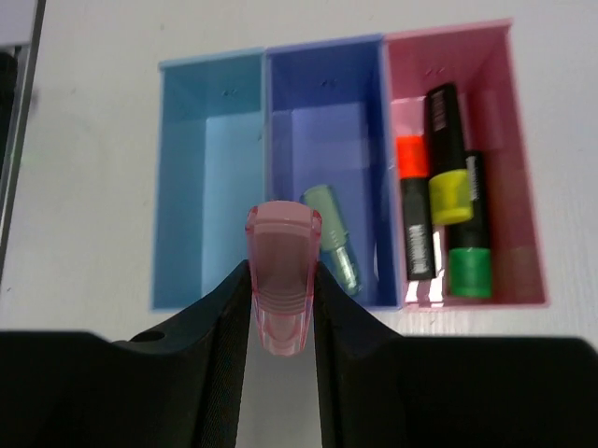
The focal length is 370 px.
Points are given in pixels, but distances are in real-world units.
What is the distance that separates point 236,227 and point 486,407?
10.65 inches

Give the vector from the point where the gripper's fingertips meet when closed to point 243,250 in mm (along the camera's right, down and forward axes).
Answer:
(-37, 0, 138)

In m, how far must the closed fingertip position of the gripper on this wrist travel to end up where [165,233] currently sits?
0.122

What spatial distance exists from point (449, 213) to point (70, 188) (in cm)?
32.0

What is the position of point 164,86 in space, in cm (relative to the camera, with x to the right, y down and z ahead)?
(-9.2, -9.8, 24.9)

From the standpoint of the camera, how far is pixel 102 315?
30.3 cm

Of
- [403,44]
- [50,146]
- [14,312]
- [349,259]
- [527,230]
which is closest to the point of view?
[527,230]

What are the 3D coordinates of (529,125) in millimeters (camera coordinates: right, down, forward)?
(174, -79, 274)

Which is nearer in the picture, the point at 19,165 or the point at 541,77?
the point at 541,77

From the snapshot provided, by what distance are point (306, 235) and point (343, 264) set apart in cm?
14.5

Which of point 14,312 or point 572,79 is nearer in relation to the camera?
point 572,79

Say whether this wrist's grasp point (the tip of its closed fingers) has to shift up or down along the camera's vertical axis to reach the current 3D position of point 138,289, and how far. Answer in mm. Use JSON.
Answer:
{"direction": "down", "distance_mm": 33}

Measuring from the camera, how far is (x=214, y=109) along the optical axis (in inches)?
11.79

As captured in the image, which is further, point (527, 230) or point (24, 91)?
point (24, 91)

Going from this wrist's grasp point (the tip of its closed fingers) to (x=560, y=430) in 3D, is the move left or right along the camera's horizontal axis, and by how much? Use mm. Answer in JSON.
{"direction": "right", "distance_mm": 27}

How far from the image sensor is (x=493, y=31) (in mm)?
215

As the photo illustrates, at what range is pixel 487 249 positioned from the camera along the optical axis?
0.804 ft

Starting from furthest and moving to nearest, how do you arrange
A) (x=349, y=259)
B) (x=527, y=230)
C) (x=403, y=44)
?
(x=349, y=259), (x=403, y=44), (x=527, y=230)

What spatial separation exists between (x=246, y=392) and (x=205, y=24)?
322mm

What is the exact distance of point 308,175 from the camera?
11.39 inches

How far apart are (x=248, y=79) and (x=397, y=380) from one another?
0.262 m

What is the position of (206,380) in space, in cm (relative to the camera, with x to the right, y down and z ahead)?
(-1.8, 2.9, 6.9)

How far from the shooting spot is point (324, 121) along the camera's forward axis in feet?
0.969

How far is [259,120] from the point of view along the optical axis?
305 millimetres

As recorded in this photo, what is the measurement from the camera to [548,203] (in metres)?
0.262

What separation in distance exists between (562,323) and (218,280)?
0.247m

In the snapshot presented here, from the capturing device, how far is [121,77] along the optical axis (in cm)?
34.0
